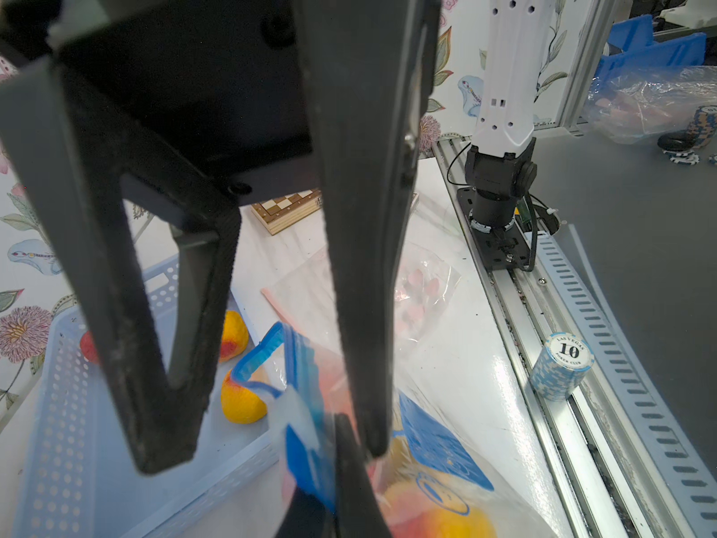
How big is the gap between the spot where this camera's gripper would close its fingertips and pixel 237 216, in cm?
7.5

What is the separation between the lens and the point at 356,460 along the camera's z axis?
7.5 cm

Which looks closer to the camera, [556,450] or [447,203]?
[556,450]

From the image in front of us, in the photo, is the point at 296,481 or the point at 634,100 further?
the point at 634,100

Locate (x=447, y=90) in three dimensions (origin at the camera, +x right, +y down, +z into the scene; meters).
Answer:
(0.195, -0.372, 0.683)

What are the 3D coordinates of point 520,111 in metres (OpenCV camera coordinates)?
(0.184, -0.171, 0.362)

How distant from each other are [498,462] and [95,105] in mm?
388

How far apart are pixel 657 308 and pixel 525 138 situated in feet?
0.846

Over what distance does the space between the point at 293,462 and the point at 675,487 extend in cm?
39.6

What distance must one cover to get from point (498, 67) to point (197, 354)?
0.403 m

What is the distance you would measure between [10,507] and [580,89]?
1.124 m

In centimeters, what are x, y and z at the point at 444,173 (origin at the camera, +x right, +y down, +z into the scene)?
(18.1, -19.3, 66.5)

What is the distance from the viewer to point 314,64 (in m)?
0.046

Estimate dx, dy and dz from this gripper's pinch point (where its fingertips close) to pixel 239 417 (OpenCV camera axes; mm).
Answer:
(-122, 104, 227)

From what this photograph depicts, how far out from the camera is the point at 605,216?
1.723 feet

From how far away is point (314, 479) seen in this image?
0.068 metres

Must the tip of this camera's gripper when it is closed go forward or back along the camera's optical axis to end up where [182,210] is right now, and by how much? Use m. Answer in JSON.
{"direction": "back", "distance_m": 0.018}

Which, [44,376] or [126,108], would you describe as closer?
[126,108]

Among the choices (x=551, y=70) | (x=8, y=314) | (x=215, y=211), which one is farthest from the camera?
(x=551, y=70)

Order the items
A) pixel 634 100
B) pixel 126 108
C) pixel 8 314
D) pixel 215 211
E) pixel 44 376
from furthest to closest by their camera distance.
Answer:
1. pixel 634 100
2. pixel 8 314
3. pixel 44 376
4. pixel 215 211
5. pixel 126 108

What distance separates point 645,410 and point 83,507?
1.986 ft

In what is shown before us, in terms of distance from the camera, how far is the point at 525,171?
0.419m

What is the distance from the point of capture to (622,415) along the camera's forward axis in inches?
13.23

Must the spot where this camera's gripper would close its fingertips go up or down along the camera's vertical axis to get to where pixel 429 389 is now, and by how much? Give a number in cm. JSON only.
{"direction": "down", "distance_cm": 8.6}

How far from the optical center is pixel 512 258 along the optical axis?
47.6 centimetres

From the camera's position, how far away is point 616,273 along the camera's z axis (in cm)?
45.1

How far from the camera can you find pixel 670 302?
1.357ft
